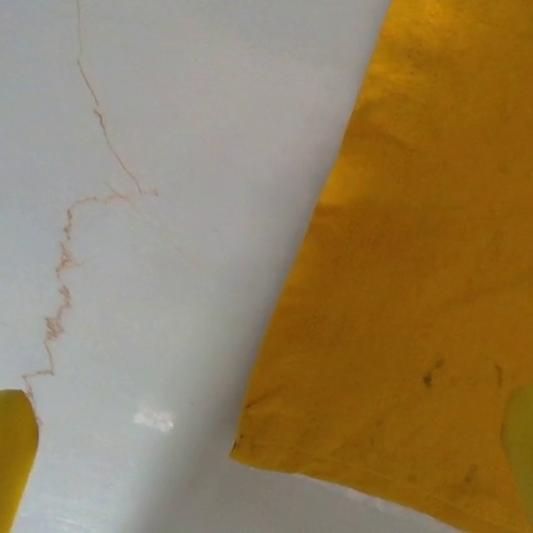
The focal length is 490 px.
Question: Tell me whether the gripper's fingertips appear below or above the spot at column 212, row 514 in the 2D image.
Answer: above

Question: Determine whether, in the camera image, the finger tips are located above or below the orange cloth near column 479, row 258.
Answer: below

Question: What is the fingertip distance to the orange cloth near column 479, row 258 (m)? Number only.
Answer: 0.09

